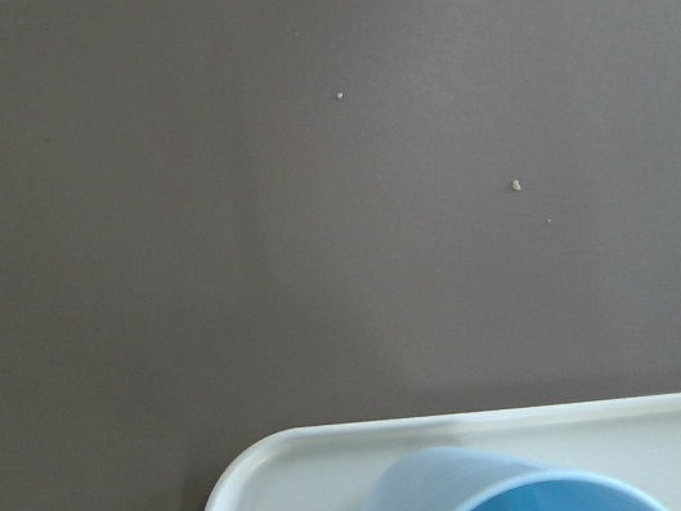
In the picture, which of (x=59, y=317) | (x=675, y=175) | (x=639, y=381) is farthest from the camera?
(x=675, y=175)

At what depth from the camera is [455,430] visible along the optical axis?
0.221 metres

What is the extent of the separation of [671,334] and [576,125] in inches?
3.73

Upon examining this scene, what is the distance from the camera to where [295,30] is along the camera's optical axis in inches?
9.63

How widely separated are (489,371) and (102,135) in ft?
0.563

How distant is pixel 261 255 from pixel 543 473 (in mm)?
125

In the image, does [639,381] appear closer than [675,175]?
Yes

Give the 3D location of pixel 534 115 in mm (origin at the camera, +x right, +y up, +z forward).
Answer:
(82, 59, 255)

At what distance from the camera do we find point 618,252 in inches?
9.79

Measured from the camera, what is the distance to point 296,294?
22.4 cm

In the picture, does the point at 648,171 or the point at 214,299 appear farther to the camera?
the point at 648,171

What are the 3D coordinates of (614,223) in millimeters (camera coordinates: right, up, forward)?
(114, 13, 251)

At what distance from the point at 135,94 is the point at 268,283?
8.9 centimetres

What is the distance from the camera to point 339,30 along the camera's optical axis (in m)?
0.248

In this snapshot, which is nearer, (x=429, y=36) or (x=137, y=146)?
(x=137, y=146)

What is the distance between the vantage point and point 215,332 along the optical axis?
0.216 m

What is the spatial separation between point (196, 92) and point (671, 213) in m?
0.203

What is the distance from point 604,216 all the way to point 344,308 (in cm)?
11.7

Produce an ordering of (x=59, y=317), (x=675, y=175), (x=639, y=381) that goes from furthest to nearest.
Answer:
1. (x=675, y=175)
2. (x=639, y=381)
3. (x=59, y=317)

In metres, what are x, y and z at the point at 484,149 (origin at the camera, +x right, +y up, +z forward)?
(0.059, 0.043, 0.248)

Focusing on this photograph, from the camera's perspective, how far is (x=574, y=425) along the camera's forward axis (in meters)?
0.230

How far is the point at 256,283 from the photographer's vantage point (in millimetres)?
222

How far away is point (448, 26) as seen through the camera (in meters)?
0.257
